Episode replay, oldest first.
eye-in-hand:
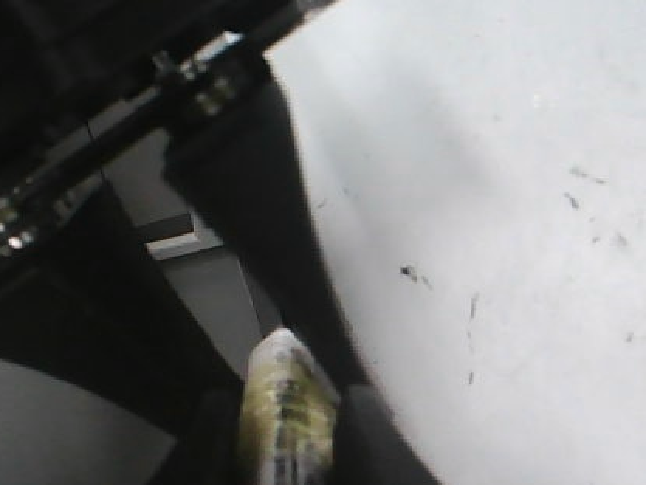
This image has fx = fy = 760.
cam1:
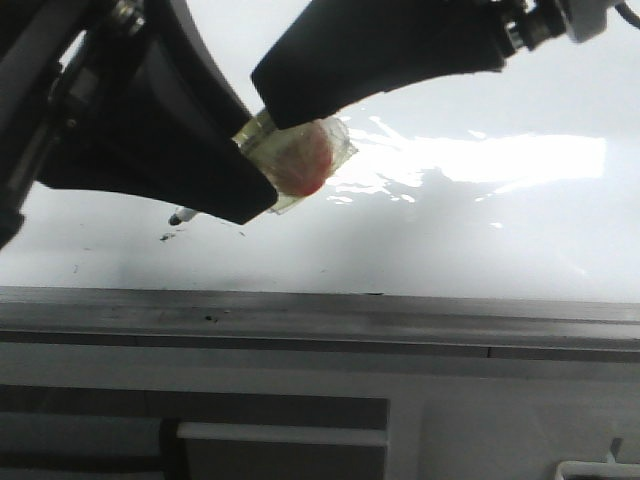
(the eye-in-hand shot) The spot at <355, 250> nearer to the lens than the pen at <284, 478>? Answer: nope
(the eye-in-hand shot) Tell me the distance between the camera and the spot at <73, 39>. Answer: 112 millimeters
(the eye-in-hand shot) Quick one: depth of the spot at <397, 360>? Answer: 246 millimeters
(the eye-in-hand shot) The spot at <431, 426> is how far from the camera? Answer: 232 millimeters
